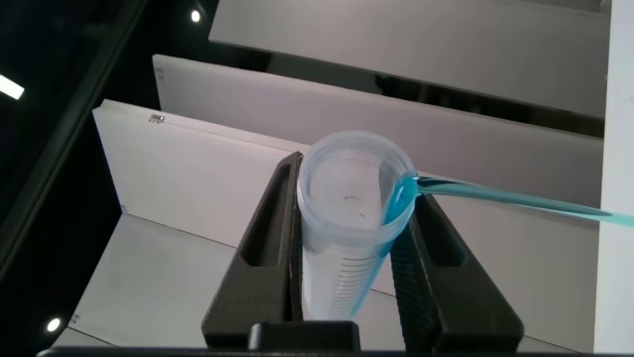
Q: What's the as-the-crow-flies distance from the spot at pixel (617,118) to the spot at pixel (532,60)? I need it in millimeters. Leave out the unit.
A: 1228
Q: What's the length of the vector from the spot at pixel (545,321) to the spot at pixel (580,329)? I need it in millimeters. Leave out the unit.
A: 79
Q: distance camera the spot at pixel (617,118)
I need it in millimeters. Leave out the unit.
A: 311
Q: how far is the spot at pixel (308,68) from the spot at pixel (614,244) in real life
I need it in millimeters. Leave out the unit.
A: 1373
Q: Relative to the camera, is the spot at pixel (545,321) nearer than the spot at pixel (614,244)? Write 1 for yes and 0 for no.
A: 0
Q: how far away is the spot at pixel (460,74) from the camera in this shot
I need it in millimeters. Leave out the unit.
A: 1333
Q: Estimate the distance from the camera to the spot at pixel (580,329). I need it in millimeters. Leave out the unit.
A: 842
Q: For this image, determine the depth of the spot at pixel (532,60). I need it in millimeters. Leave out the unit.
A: 1295
